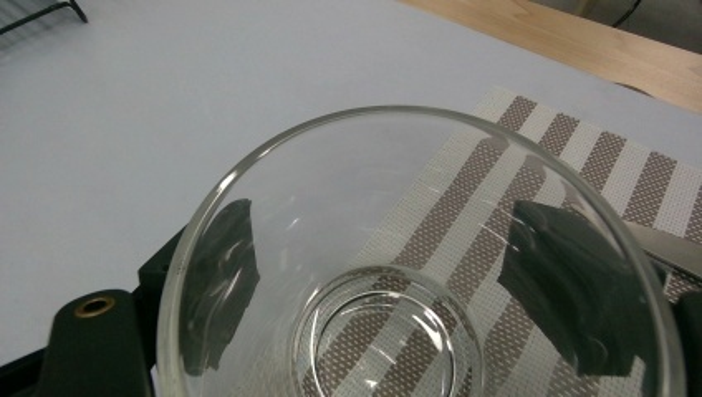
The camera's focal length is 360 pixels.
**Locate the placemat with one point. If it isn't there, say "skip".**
<580, 156>

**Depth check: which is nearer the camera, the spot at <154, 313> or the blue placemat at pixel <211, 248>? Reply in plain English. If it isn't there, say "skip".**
skip

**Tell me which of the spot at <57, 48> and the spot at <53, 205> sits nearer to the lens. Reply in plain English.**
When the spot at <57, 48> and the spot at <53, 205> are compared by distance to the camera, the closer is the spot at <53, 205>.

